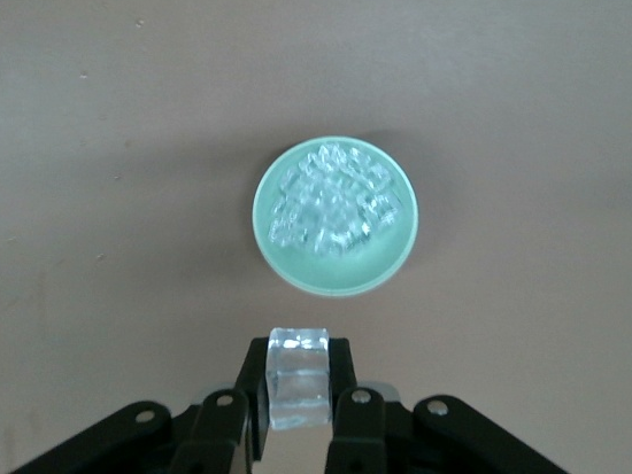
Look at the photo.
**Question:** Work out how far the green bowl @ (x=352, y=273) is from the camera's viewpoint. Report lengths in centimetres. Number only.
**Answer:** 39.1

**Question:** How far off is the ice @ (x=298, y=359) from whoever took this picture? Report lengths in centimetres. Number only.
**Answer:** 14.2

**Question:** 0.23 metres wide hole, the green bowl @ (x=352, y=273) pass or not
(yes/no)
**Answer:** yes

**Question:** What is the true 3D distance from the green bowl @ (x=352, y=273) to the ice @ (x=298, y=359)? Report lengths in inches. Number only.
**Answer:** 9.9

